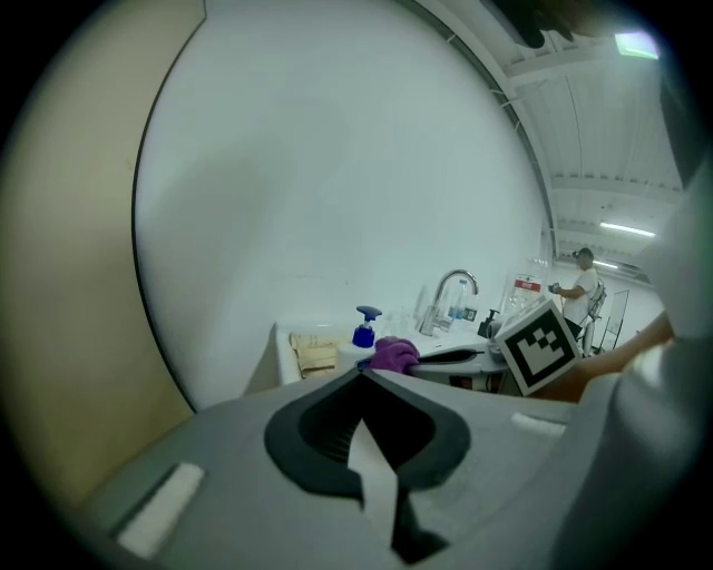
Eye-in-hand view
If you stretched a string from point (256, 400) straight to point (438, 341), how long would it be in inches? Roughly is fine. 24 inches
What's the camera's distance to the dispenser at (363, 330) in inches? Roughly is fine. 9 inches
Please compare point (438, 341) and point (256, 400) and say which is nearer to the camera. point (256, 400)
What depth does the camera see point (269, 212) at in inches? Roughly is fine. 13 inches
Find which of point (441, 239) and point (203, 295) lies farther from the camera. point (441, 239)
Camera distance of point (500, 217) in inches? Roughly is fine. 34 inches
